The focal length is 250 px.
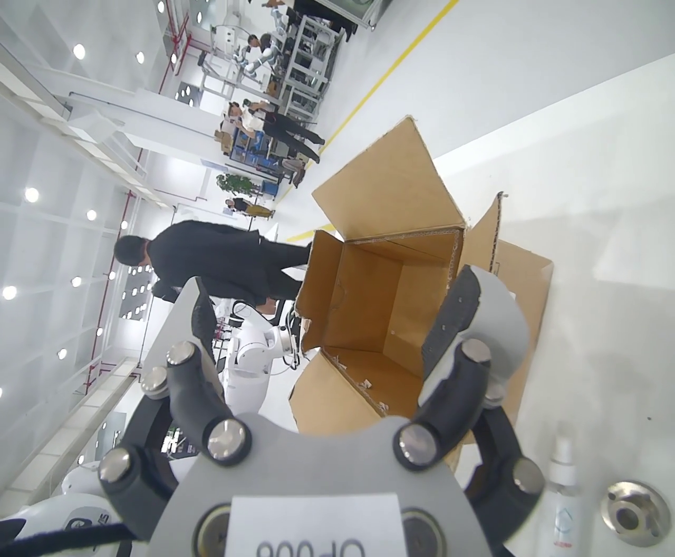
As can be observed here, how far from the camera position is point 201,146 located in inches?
178.06

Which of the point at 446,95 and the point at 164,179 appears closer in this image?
the point at 446,95

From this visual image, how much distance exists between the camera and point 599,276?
254 millimetres

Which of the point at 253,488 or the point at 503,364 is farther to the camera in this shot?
the point at 503,364

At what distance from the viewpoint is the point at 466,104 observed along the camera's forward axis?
52.58 inches

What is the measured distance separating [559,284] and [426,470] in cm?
35.7

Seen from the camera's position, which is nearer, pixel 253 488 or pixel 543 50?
pixel 253 488

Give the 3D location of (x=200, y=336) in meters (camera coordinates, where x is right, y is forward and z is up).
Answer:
(-0.045, 0.091, -0.023)

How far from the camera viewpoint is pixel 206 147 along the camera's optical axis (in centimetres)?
455.2

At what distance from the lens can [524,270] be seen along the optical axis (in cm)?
28.4

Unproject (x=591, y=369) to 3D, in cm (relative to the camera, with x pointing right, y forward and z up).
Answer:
(28.3, 24.5, -10.4)

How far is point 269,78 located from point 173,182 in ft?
11.757

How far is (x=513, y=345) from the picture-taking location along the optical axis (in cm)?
7.7

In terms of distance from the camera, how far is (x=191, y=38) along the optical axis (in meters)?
5.186

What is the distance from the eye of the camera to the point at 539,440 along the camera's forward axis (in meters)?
0.274

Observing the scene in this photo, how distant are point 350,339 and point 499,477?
1.680 ft

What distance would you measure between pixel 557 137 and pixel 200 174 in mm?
7141
